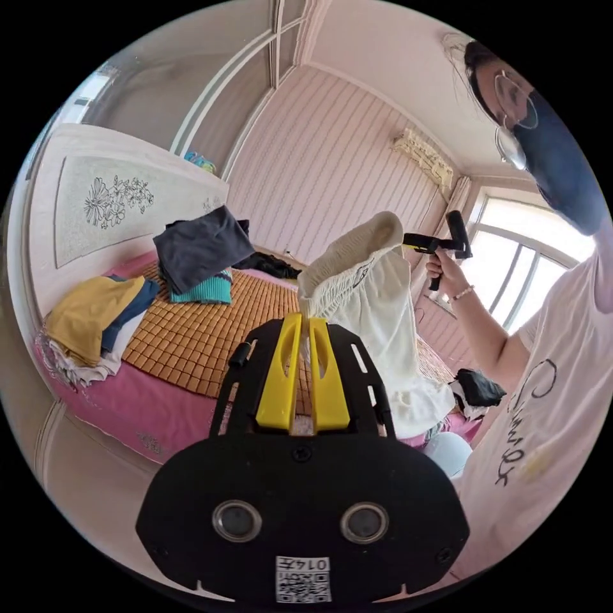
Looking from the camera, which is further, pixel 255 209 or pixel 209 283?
pixel 255 209

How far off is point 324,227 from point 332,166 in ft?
2.502

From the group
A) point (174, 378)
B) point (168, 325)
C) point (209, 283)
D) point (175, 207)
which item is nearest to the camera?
point (174, 378)

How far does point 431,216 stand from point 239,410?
9.748 ft

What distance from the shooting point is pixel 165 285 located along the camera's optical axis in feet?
1.963

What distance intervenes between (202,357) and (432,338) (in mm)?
2524

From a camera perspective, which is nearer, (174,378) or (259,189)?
(174,378)

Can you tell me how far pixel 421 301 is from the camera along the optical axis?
2346mm

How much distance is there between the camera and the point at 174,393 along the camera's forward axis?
318mm

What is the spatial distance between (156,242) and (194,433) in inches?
24.45

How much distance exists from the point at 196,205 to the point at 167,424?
4.813ft

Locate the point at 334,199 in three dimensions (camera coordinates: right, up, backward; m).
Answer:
(0.319, 1.354, -1.897)

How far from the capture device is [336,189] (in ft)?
6.003

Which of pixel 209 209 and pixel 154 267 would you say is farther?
pixel 209 209

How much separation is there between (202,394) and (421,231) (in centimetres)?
290.3

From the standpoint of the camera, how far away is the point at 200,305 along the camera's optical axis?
62.3 centimetres

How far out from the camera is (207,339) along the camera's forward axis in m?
0.503

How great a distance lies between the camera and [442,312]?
1.964 m

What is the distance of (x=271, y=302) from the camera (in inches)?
35.52

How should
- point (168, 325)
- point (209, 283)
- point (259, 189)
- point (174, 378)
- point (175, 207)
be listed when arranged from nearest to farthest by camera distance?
point (174, 378), point (168, 325), point (209, 283), point (175, 207), point (259, 189)

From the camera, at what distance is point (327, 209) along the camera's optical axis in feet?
6.424

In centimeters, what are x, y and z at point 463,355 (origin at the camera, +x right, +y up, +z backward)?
(177.7, -48.9, -155.5)

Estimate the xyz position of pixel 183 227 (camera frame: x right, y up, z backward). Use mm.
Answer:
(-456, 311, -523)
